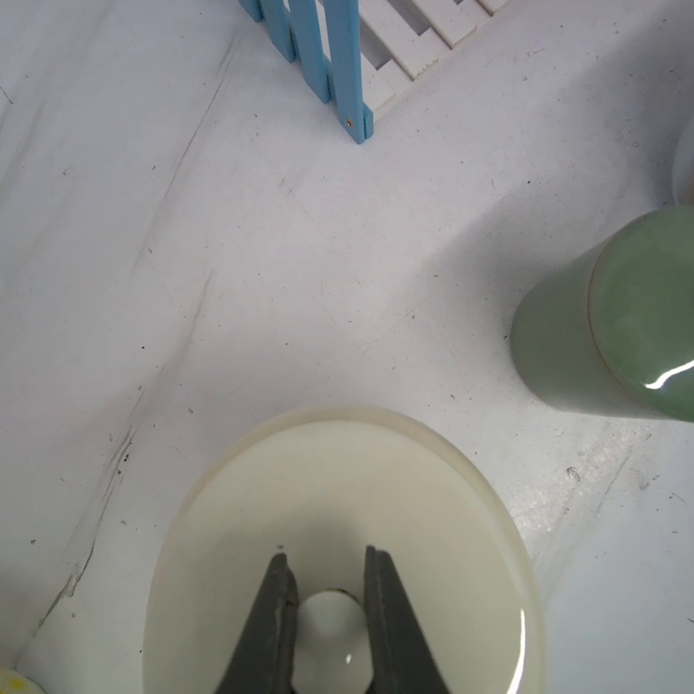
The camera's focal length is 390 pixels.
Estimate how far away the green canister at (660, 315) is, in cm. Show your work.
Actual span ≈ 7.3 cm
Opposite edges: (653, 417), (668, 207)
Apparent span = √((668 − 653)² + (417 − 207)²) = 211 px
Depth = focal length × actual span ÷ apparent span = 390 × 7.3 ÷ 211 = 13.5 cm
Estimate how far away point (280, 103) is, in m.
0.250
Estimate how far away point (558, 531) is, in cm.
22.2
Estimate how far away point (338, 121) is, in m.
0.248
